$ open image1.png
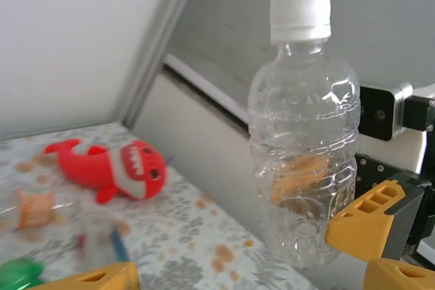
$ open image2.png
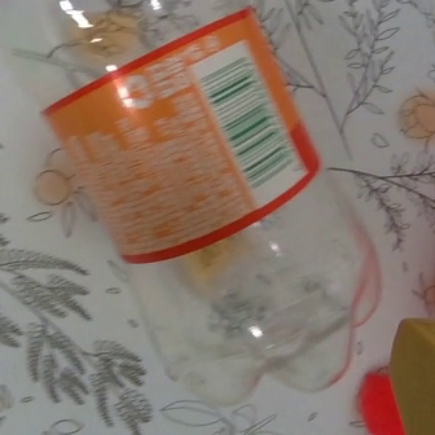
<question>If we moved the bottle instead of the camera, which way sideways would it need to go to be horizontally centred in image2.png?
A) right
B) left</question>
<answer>A) right</answer>
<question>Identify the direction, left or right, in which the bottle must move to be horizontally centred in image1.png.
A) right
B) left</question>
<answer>B) left</answer>
